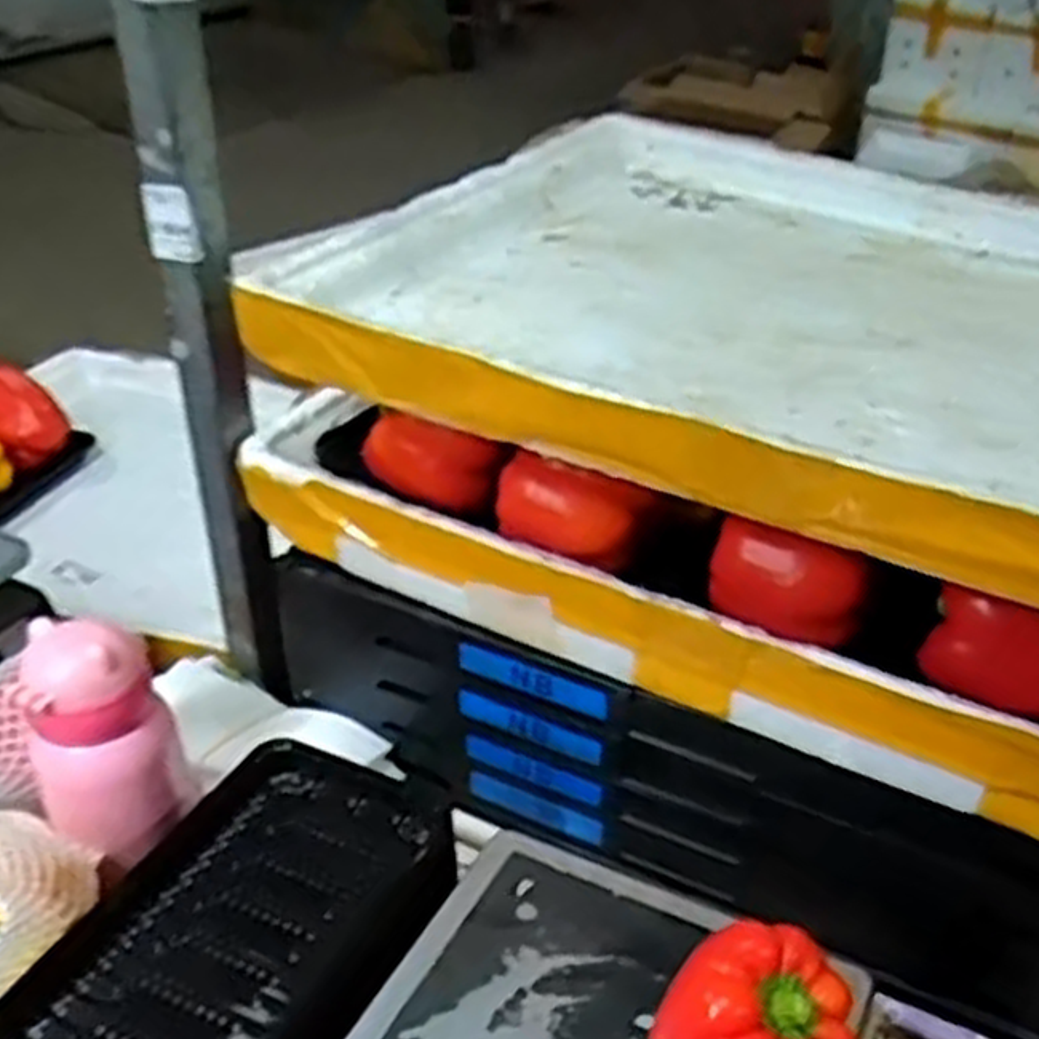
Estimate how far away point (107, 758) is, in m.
0.617
